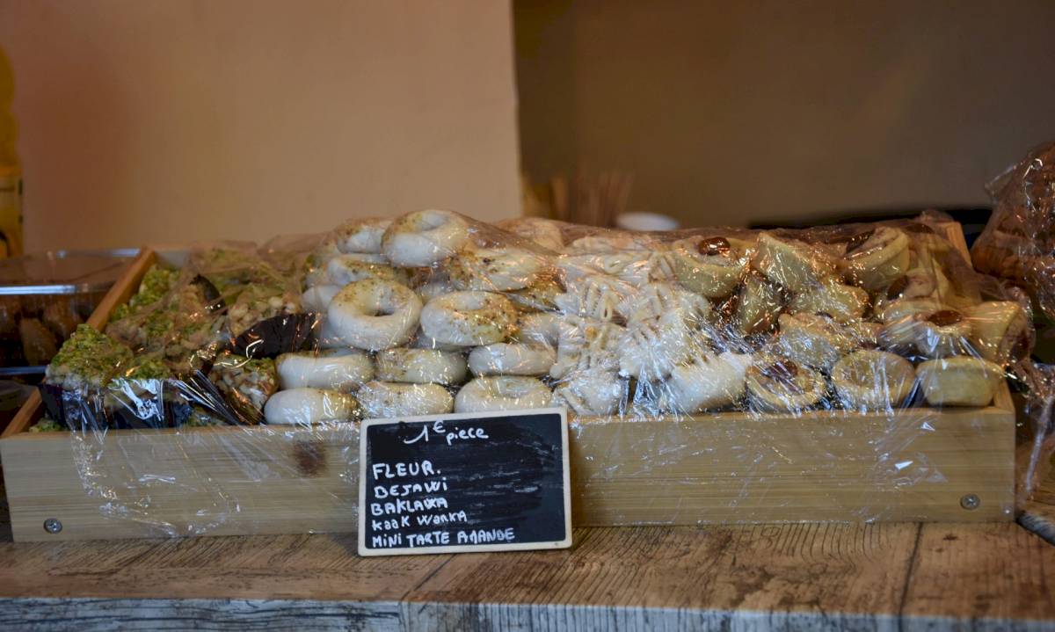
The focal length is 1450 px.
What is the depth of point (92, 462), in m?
0.780
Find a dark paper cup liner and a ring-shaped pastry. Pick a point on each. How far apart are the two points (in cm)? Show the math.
Dark paper cup liner: at (275, 336), depth: about 80.3 cm
Ring-shaped pastry: at (469, 319), depth: about 77.0 cm
Difference in the image plane: about 10.9 cm
Depth difference = 80.3 - 77.0 = 3.3 cm
Straight-line distance = sqrt(difference in the image plane^2 + depth difference^2) = sqrt(10.9^2 + 3.3^2) = 11.4 cm
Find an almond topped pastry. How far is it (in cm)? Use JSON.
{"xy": [791, 262], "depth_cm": 77.4}
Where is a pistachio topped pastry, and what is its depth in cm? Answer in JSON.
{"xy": [86, 359], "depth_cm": 79.8}
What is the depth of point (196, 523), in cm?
78.1
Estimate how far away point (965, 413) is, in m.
0.711
